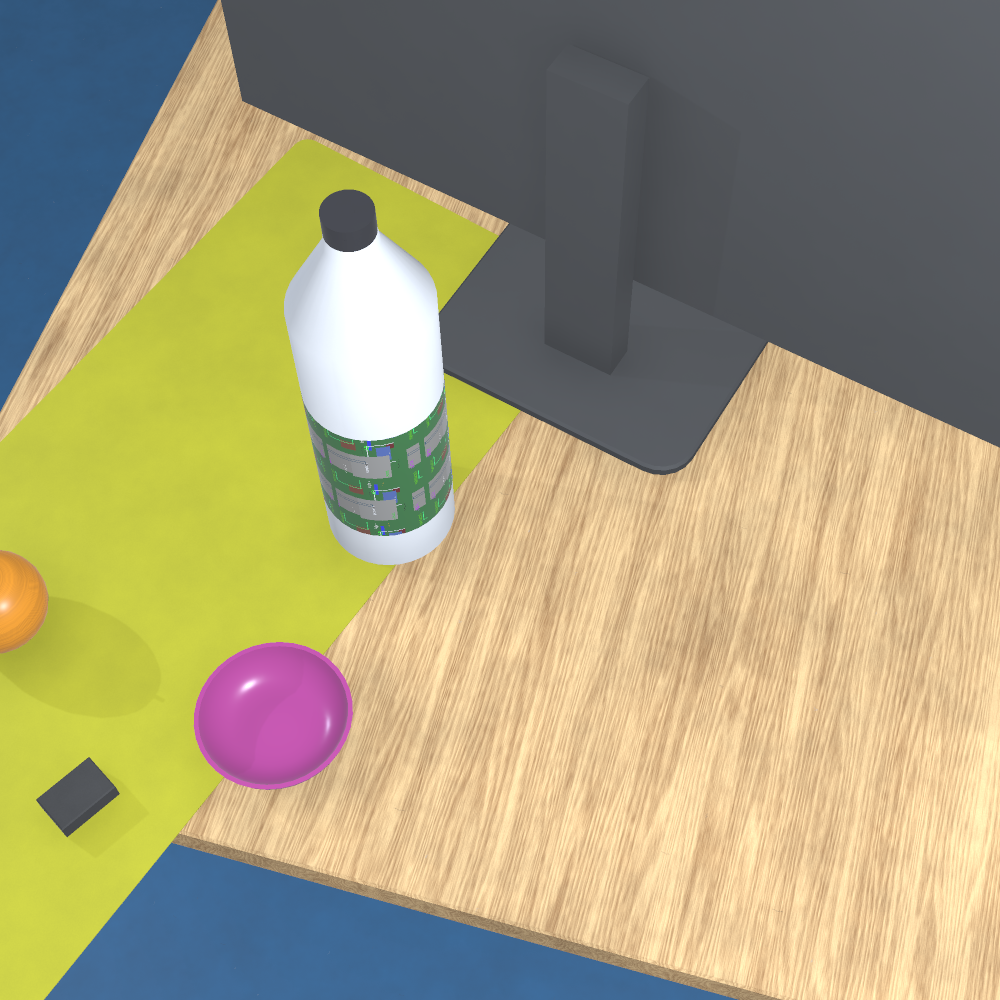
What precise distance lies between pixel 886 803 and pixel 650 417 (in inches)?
12.36

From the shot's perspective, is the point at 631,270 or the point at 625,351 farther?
the point at 625,351

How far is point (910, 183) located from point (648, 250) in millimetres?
218

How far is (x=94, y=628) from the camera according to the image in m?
1.09

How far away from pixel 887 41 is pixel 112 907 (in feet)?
2.19

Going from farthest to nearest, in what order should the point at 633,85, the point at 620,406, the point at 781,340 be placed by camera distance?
the point at 620,406 > the point at 781,340 > the point at 633,85

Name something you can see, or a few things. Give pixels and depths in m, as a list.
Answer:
- monitor [679,190]: 1.019 m
- block [78,796]: 1.014 m

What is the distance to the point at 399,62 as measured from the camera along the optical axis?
1.07 metres

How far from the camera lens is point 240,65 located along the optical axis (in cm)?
117.7

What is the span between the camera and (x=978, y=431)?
104.2 centimetres

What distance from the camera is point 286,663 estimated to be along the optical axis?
3.475 ft

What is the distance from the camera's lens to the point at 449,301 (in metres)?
1.21

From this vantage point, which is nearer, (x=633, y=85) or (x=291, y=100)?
(x=633, y=85)

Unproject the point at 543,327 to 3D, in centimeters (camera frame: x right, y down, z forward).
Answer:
(3.2, -12.7, 119.8)

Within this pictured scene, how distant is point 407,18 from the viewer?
40.74 inches

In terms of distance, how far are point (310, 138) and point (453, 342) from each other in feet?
0.80

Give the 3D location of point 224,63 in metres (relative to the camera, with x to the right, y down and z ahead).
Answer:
(-0.229, -0.363, 1.358)

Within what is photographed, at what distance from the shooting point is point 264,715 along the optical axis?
1050 millimetres
